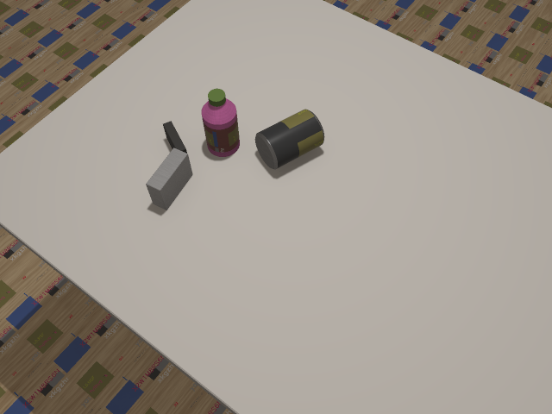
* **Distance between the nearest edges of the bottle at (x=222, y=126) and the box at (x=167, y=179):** 5.8 cm
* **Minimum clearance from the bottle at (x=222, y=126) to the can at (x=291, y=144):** 3.4 cm
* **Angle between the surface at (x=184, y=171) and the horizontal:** 90°
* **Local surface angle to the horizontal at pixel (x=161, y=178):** 1°
